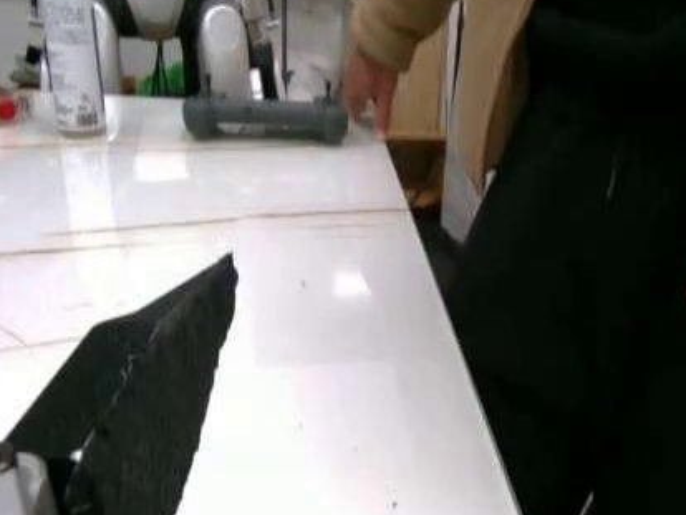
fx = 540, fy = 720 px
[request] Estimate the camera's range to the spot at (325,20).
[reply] 2486mm
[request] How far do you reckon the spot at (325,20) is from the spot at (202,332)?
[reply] 2519mm
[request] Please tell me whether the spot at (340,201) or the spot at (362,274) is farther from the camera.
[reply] the spot at (340,201)
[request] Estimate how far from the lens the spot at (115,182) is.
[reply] 590mm
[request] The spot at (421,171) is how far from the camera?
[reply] 2356mm
